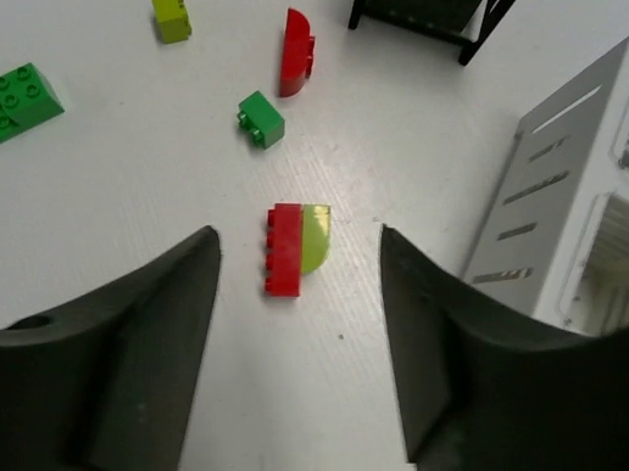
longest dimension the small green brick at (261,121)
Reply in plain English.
The estimate for the length of the small green brick at (261,121) is 4.0 centimeters.
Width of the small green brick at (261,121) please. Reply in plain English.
In reality, the small green brick at (261,121) is 2.7 centimeters wide.
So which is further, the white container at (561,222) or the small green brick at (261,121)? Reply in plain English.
Comparing how far the white container at (561,222) and the small green brick at (261,121) are from the camera, the farther is the small green brick.
